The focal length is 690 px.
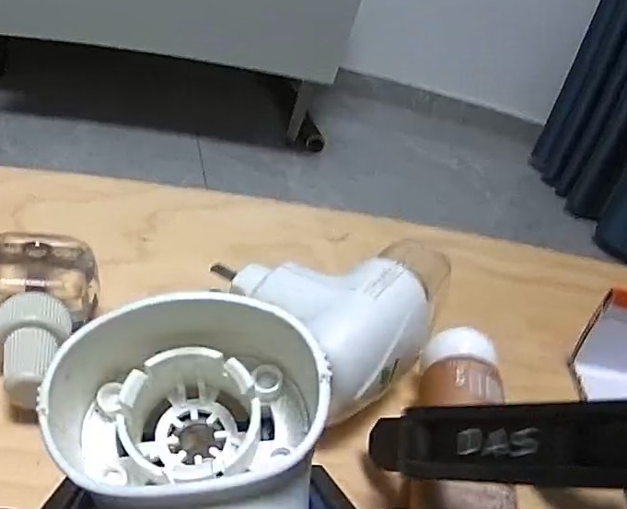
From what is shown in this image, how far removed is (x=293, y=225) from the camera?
1.195 ft

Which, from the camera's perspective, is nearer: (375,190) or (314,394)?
(314,394)

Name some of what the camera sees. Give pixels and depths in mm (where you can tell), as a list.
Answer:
- clear refill bottle (37, 293)
- white plug-in housing (193, 435): 124 mm

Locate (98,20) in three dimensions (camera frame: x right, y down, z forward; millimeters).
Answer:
(-333, -384, 1025)

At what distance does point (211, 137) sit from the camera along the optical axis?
1.289 metres

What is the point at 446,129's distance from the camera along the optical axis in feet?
5.766

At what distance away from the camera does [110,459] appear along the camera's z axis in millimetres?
120

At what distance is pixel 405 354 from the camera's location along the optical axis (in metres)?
0.248

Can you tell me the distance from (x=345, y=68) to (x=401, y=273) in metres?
1.512

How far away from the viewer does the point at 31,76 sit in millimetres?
1282

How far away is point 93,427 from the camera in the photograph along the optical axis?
122 mm

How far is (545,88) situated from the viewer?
1793mm

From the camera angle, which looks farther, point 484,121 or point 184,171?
point 484,121

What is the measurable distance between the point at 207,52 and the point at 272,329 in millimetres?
1057

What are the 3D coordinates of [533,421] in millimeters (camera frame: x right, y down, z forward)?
(49, 35, 142)

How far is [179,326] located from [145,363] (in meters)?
0.010

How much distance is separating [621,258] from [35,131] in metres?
1.280

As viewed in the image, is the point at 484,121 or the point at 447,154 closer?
the point at 447,154
